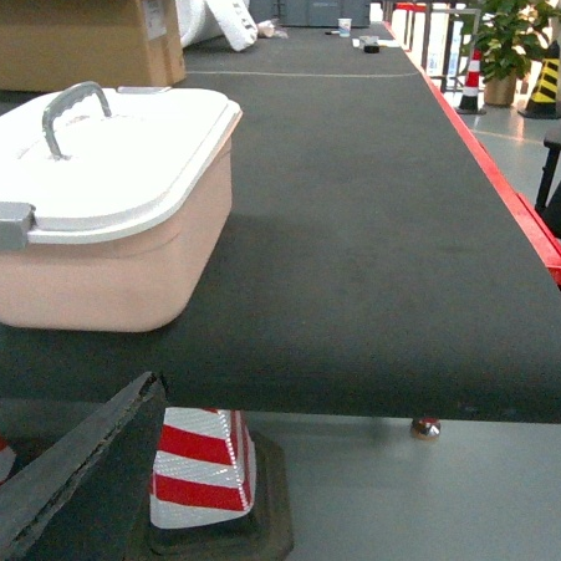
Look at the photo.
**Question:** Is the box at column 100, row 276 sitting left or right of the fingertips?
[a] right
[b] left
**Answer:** b

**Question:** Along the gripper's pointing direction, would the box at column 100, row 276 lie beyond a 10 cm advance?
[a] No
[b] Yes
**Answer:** b

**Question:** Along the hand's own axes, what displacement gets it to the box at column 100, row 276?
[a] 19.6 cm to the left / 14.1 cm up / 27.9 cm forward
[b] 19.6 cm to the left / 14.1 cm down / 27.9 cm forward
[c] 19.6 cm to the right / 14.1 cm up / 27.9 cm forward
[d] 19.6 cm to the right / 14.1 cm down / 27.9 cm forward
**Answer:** b

